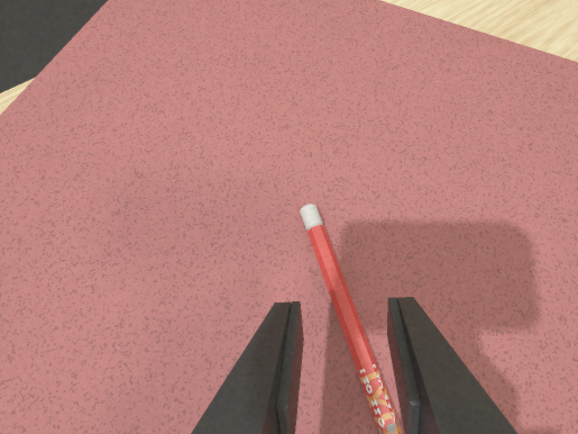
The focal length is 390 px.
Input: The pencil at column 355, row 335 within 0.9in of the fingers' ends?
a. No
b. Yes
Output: a
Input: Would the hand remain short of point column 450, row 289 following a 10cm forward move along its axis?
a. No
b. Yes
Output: a
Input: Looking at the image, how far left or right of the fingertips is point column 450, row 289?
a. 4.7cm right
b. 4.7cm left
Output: a
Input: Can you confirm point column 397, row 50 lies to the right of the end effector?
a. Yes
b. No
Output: a
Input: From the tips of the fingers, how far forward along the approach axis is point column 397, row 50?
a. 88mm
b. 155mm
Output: b
